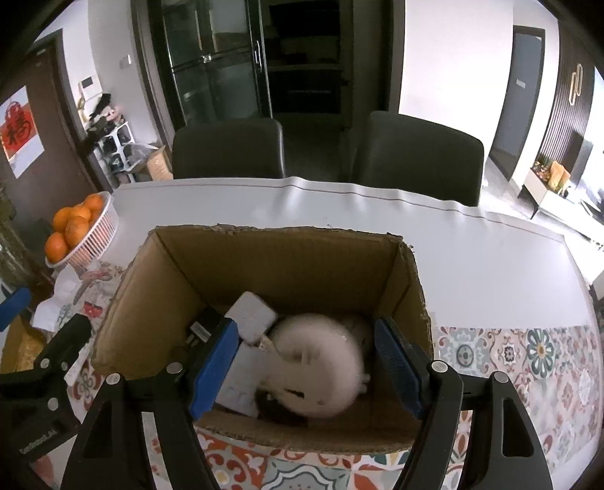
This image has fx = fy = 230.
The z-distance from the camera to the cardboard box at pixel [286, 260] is 20.5 cm.
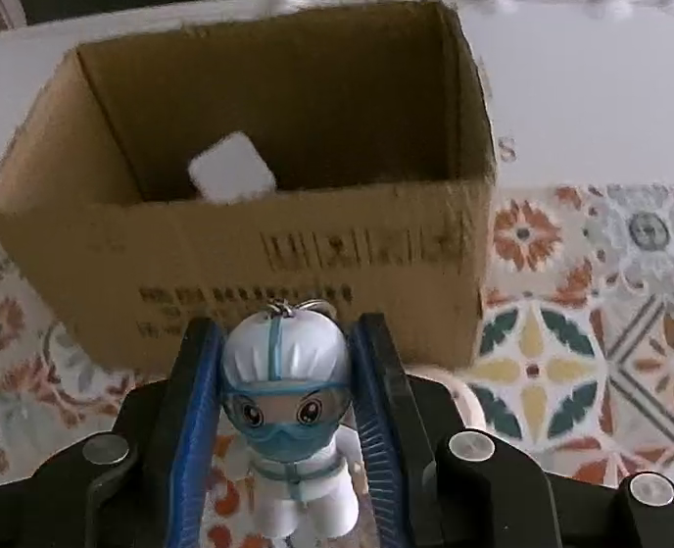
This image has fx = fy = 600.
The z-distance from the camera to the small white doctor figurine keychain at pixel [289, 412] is 10.7 cm.
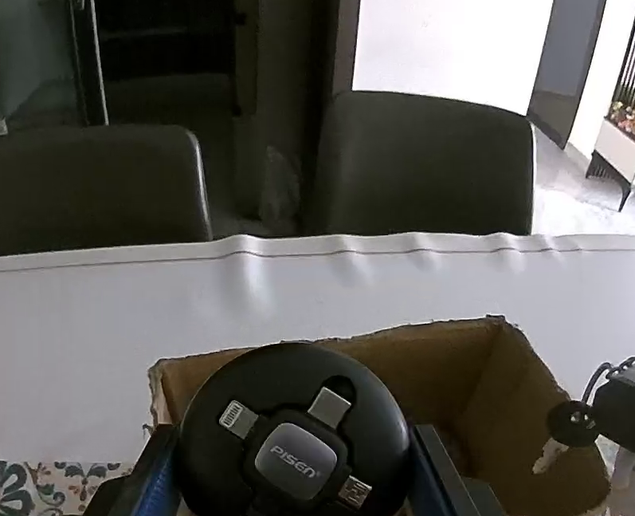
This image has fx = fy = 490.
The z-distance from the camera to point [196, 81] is 302.5 cm.
